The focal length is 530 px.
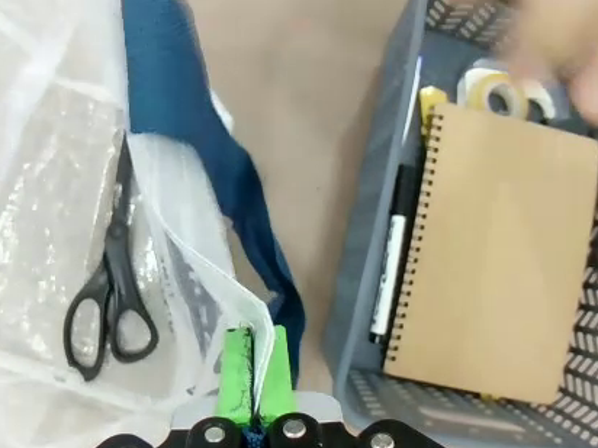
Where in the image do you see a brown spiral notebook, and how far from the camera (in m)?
(497, 250), 0.373 m

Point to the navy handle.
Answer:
[212,164]

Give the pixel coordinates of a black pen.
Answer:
(399, 250)

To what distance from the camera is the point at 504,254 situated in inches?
14.73

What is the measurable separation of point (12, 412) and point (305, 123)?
0.330 m

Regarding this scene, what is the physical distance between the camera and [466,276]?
370 millimetres

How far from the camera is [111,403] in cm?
37.0

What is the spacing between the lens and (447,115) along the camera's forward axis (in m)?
0.370

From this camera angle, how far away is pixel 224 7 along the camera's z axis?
41.1cm

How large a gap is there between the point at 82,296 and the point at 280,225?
16.1cm

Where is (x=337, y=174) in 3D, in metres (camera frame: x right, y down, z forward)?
(0.031, -0.039, 0.415)

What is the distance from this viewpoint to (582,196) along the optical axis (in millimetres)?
381

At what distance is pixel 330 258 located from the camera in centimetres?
40.6

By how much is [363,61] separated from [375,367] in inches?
9.70

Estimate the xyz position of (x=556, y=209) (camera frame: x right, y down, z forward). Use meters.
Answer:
(0.201, -0.012, 0.378)

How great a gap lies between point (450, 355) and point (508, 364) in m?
0.051

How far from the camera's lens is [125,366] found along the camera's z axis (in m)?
0.374
